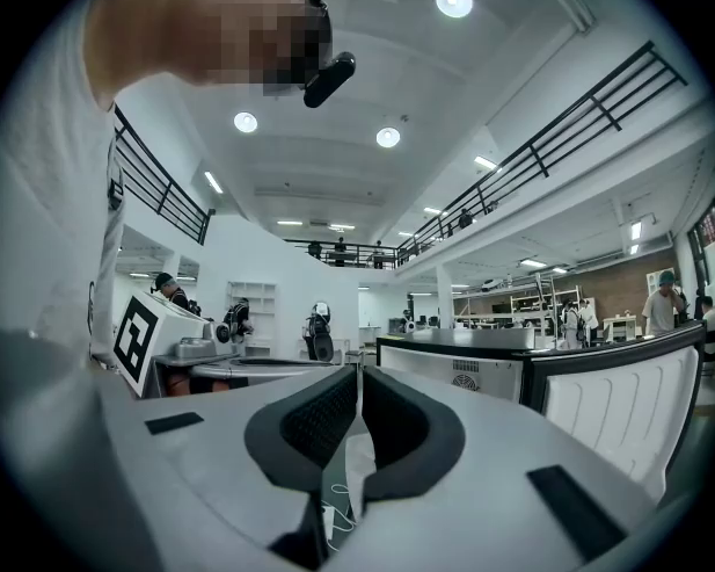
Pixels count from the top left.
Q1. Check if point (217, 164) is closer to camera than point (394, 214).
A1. yes

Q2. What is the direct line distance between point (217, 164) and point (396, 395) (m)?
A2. about 6.13 metres

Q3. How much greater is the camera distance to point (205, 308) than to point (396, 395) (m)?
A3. about 3.21 metres

